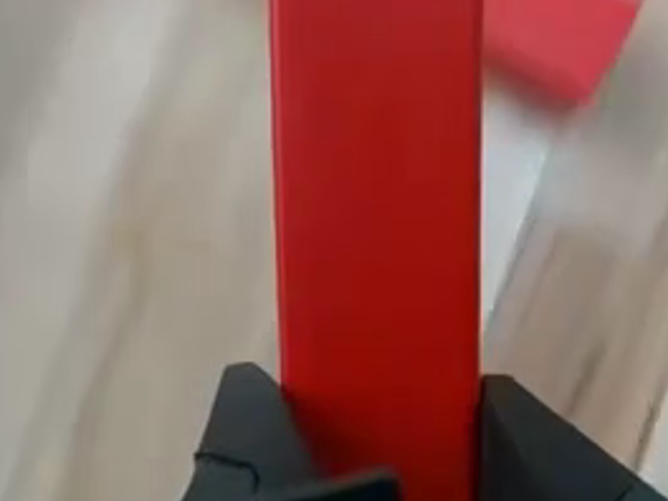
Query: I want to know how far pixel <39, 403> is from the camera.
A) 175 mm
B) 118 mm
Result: A
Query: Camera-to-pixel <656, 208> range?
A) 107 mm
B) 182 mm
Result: B
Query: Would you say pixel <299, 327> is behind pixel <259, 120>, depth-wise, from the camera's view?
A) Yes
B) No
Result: B
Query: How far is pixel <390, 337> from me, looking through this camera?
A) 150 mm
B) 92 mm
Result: B
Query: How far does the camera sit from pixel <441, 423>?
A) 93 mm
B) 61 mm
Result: A
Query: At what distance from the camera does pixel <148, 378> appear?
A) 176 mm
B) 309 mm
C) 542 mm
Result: A
